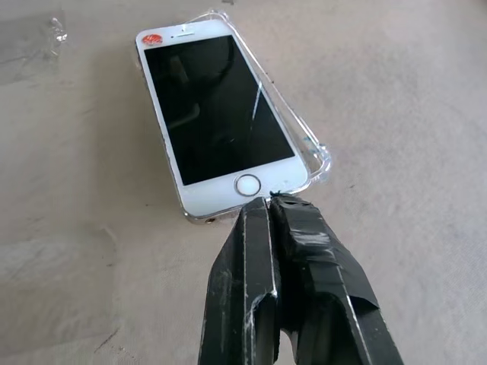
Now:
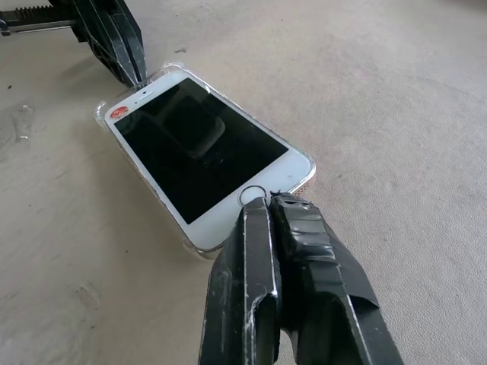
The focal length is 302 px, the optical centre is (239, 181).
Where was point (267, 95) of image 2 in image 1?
[305, 82]
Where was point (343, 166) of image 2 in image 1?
[358, 177]
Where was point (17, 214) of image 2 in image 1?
[42, 139]
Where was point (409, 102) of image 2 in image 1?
[435, 130]
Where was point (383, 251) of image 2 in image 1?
[369, 263]
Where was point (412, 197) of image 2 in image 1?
[407, 223]
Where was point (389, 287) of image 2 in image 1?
hidden
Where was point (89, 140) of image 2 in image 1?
[121, 79]
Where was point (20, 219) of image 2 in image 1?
[46, 145]
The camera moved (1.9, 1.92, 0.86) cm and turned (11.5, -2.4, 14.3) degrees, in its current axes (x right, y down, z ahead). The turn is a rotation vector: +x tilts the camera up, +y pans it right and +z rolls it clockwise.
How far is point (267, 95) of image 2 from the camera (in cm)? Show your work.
Same point in image 1: (305, 82)
Lens distortion: small
Without the rotation = (305, 82) rotated by (-11.5, 2.4, -14.3) degrees = (297, 131)
Parallax in y = 131 - 95 = 36 px
Pixels from centre = 131 - 181 = -50 px
Depth = (focal length * move down - pixels from centre * move ahead) / parallax = (302 * 1.92 - (-50) * 0.86) / 36 = (579.84 - (-43)) / 36 = 622.84 / 36 = 17.3 cm
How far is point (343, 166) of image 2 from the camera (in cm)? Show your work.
Same point in image 1: (358, 177)
Lens distortion: small
Without the rotation = (358, 177) rotated by (-11.5, 2.4, -14.3) degrees = (377, 206)
Parallax in y = 206 - 166 = 40 px
Pixels from centre = 206 - 181 = 25 px
Depth = (focal length * move down - pixels from centre * move ahead) / parallax = (302 * 1.92 - 25 * 0.86) / 40 = (579.84 - 21.5) / 40 = 558.34 / 40 = 14.0 cm
